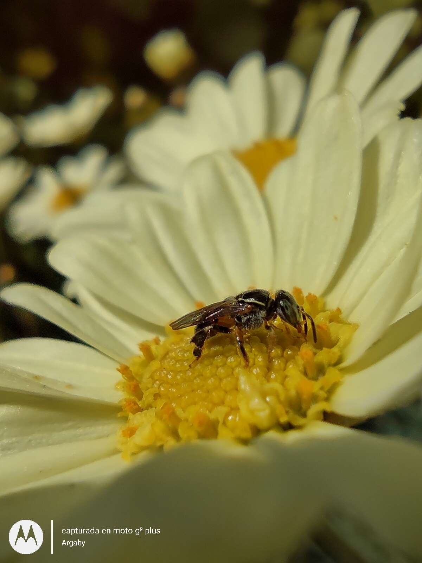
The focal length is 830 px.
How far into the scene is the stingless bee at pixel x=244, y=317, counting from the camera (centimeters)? About 3.7 cm
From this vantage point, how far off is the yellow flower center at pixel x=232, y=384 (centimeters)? About 3.5 cm
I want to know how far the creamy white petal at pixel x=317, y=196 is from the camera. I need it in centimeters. About 3.9 cm
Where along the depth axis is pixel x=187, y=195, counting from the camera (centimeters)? About 4.3 cm
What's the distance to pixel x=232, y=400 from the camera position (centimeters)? About 3.5 cm
